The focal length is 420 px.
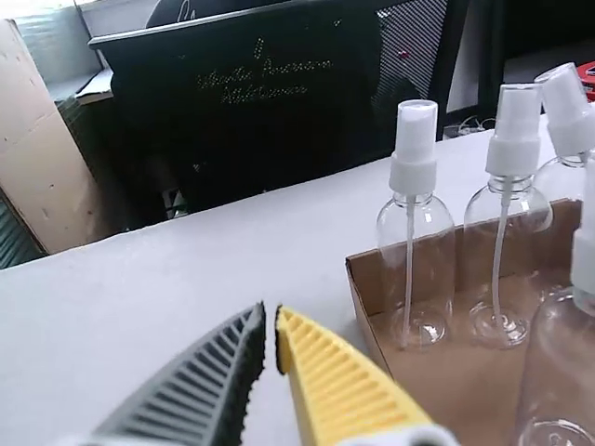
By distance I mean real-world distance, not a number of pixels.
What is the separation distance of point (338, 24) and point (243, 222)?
0.968 ft

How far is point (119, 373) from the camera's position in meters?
0.325

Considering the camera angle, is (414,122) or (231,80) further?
(231,80)

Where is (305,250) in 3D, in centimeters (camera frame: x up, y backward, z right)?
(-3.1, -41.0, 1.7)

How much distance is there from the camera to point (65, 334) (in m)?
0.370

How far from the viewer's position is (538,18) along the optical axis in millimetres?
1923

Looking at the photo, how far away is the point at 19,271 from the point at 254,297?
0.912 feet

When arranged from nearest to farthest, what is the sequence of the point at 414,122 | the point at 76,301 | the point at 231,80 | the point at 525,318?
the point at 414,122, the point at 525,318, the point at 76,301, the point at 231,80

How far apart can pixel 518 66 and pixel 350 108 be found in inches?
69.84

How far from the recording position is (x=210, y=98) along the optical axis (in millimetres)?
577

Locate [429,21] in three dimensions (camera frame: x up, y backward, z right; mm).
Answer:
(284, -614, 204)

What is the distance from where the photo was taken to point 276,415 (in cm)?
26.9

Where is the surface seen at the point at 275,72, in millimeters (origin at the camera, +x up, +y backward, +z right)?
(198, -573, -17)

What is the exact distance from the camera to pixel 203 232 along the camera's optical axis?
1.515 ft

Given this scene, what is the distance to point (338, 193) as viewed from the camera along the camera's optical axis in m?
0.484

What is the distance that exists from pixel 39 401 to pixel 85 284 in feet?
0.412

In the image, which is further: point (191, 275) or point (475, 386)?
point (191, 275)

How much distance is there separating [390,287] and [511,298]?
87 mm

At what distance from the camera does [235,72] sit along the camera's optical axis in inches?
22.15

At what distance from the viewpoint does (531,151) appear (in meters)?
0.220

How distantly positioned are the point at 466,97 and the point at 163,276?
2173mm

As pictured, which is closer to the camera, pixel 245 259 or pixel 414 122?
pixel 414 122

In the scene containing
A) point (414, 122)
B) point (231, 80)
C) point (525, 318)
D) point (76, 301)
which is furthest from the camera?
point (231, 80)
